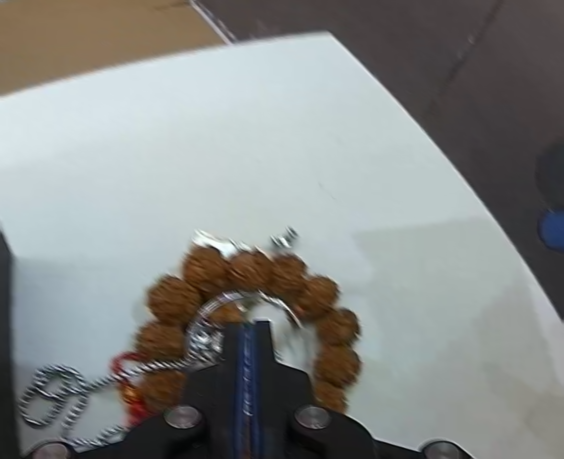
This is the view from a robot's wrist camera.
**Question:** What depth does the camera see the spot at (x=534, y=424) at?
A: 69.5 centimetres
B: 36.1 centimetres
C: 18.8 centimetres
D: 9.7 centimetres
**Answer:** C

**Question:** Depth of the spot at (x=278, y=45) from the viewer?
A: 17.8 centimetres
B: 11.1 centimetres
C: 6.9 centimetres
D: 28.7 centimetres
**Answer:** D

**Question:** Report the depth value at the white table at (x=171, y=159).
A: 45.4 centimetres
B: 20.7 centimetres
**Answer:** B

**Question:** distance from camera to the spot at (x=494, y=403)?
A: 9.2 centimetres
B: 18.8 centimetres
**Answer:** B

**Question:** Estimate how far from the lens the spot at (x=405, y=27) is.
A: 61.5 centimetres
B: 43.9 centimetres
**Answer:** A

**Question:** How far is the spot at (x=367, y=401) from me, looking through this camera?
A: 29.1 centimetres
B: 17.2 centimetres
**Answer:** B

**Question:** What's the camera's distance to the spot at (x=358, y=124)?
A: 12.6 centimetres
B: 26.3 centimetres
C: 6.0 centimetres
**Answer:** B

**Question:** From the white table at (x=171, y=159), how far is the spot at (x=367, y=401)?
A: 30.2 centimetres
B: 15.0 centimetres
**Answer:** B

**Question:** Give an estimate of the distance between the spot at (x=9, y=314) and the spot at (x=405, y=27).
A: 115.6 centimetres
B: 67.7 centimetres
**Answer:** B

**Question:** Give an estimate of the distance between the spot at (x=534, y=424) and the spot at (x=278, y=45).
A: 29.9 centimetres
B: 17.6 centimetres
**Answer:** A

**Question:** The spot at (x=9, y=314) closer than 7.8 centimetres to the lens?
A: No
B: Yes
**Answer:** A

